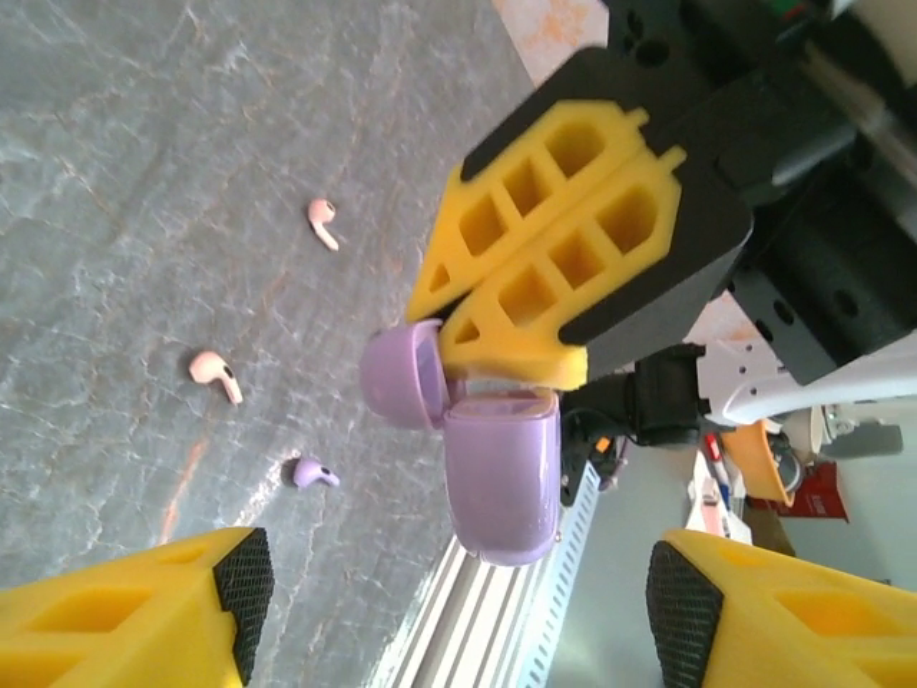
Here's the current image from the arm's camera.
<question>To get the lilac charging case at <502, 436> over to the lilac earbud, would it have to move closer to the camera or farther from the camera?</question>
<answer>farther</answer>
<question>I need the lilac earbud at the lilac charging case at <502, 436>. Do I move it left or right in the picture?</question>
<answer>right</answer>
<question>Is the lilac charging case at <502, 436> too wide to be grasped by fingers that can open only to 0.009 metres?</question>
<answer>yes</answer>
